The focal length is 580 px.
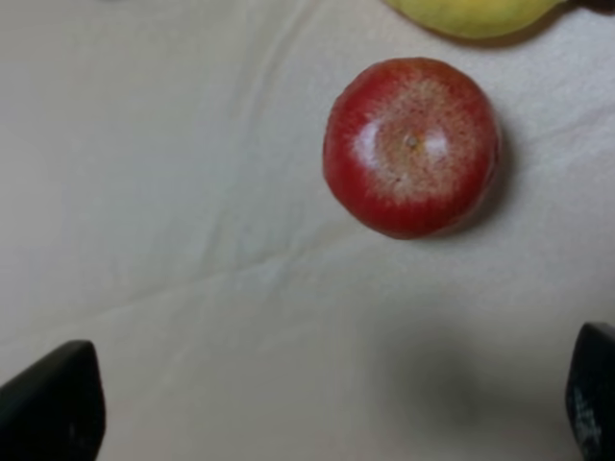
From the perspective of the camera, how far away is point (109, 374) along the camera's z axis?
30.5cm

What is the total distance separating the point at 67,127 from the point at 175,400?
152 mm

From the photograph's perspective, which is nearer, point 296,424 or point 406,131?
point 406,131

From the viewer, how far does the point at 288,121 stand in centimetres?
29.2

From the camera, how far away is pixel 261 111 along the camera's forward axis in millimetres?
293

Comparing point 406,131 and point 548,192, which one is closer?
point 406,131

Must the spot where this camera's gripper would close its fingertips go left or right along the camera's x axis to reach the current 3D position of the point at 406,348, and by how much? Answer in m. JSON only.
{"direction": "right", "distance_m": 0.043}

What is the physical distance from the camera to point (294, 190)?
29.2 centimetres

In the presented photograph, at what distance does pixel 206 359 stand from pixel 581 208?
19.9cm

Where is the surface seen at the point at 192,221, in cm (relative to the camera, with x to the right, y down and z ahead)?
(-6.1, -0.6, 29.8)

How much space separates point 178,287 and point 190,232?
0.029m

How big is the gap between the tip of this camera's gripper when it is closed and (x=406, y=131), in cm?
12.2

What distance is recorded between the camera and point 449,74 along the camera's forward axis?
22.4 centimetres

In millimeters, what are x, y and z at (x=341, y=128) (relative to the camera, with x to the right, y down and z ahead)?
(11, -41, 227)

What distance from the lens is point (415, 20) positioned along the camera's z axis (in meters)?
0.284

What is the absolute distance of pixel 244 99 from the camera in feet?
0.965

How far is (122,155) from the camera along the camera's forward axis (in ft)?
0.986

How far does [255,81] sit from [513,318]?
17.3 cm

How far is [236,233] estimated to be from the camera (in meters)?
0.296

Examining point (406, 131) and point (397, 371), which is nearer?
point (406, 131)

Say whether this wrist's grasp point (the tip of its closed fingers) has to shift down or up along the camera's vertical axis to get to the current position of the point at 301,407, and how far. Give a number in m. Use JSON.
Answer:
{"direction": "down", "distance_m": 0.058}

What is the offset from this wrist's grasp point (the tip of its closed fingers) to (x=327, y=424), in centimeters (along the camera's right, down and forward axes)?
(0.4, 6.6, 17.0)

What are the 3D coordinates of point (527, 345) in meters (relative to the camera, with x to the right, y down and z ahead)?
(0.103, 0.054, 0.283)

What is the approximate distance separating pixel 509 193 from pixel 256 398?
0.162 m

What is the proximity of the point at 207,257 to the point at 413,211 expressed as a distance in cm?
12.1
